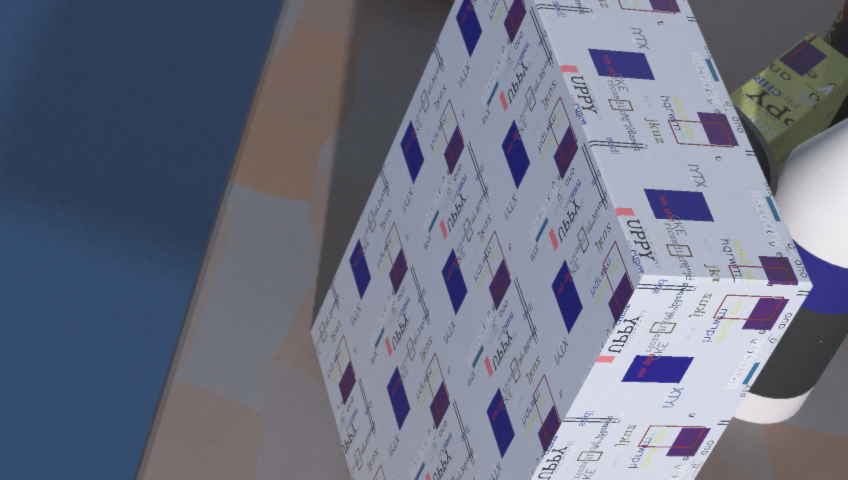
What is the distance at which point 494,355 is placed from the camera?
858 mm

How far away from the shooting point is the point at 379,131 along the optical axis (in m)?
1.10

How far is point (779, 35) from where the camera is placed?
1.24m

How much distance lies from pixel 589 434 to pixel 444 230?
11.1cm

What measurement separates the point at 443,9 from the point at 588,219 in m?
0.39

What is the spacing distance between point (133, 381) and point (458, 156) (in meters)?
1.00

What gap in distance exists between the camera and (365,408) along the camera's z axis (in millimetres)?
957

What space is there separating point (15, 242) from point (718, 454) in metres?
0.98

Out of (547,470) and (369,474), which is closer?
(547,470)

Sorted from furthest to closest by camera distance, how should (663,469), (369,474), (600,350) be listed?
(369,474), (663,469), (600,350)

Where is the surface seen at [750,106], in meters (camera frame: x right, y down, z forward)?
(0.131, -0.054, 1.083)

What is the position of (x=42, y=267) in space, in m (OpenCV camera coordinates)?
(-0.270, 0.020, 1.913)

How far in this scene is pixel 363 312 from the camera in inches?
37.91

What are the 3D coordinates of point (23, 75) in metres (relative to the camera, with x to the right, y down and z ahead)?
(-0.303, -0.125, 2.045)

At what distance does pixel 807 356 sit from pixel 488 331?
21.0 centimetres

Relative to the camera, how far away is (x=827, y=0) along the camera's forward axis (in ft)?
4.18

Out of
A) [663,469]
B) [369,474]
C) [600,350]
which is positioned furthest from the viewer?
[369,474]

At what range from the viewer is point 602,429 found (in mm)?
818

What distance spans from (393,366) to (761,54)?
358 mm

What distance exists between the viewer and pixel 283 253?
1037 mm

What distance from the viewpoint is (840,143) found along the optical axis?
0.98 meters

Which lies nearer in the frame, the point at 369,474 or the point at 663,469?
the point at 663,469
